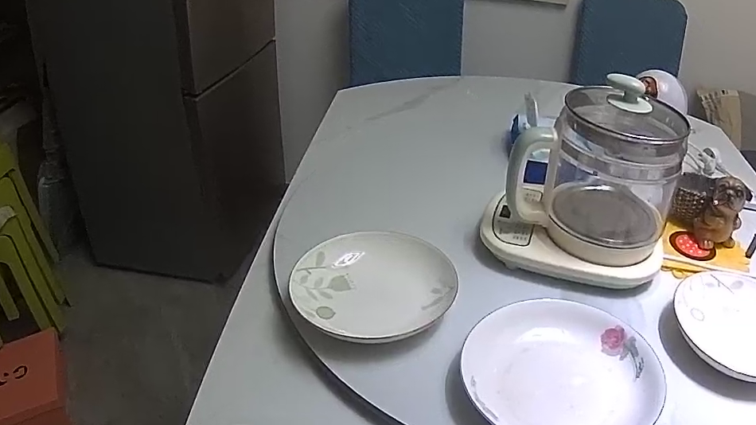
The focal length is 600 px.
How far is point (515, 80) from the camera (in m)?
1.34
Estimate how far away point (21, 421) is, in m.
1.26
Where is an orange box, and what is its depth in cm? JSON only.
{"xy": [13, 398], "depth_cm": 127.4}
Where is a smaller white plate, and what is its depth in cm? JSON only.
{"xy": [367, 286], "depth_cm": 70.2}
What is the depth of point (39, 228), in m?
1.48
